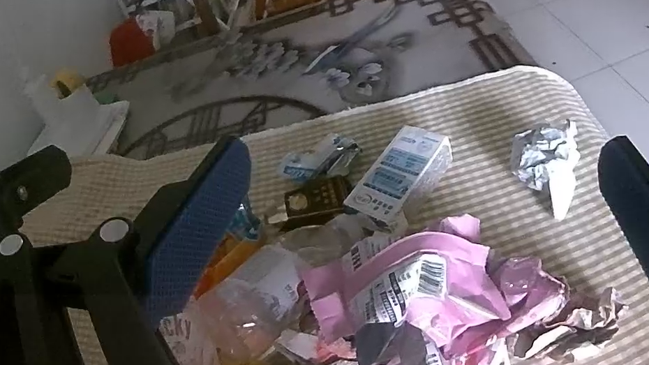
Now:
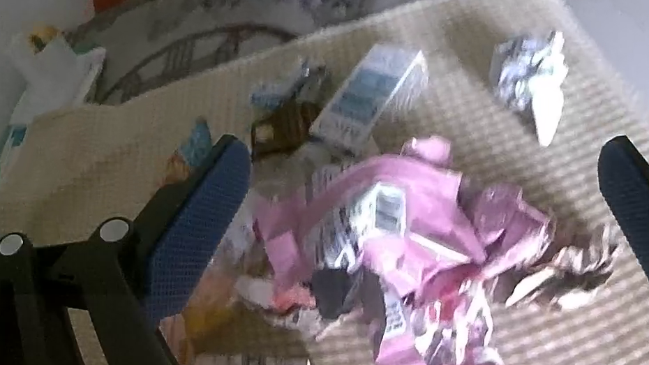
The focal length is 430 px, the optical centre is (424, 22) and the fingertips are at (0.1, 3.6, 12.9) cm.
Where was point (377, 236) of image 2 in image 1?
[419, 298]
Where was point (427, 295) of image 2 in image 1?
[455, 349]
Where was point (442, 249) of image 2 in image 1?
[474, 309]
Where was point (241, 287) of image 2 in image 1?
[283, 340]
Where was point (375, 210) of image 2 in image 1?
[420, 275]
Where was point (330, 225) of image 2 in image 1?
[380, 288]
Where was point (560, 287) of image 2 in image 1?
[572, 341]
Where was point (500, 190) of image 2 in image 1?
[521, 260]
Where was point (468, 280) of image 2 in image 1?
[494, 335]
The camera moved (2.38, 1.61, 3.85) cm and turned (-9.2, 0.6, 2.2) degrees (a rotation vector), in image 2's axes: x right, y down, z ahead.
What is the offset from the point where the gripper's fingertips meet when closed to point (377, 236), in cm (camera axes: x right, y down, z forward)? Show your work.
Match in image 1: (419, 298)
Lens distortion: too large to triangulate
Estimated depth ≈ 18.7 cm
Right of the camera ≈ -2.3 cm
Down from the camera ≈ 10.3 cm
From the fingertips = (right, down, depth) - fingertips = (-2.3, 10.3, 18.7) - (0.1, 3.6, 12.9) = (-2.4, 6.7, 5.8) cm
Between the fingers? no
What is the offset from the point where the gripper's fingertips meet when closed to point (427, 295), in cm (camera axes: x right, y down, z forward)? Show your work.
Match in image 1: (455, 349)
Lens distortion: too large to triangulate
Estimated depth ≈ 21.2 cm
Right of the camera ≈ 0.2 cm
Down from the camera ≈ 15.8 cm
From the fingertips = (right, down, depth) - fingertips = (0.2, 15.8, 21.2) - (0.1, 3.6, 12.9) = (0.1, 12.2, 8.3) cm
Between the fingers? no
